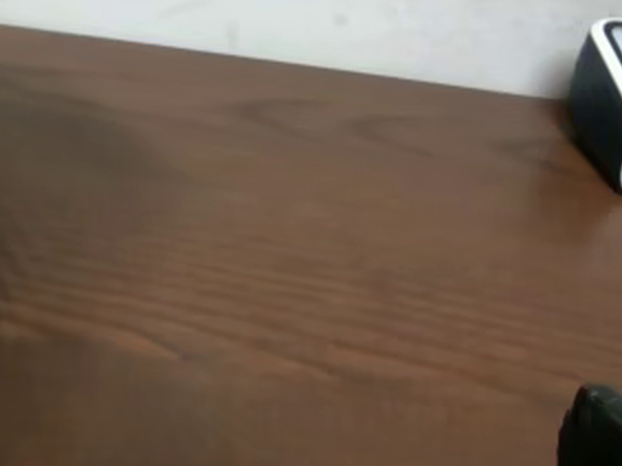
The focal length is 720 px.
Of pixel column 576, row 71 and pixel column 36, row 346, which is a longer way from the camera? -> Pixel column 576, row 71
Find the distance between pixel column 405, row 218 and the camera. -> 0.443 metres
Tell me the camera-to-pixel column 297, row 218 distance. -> 0.426 metres
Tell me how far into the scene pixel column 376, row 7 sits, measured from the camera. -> 0.579 metres
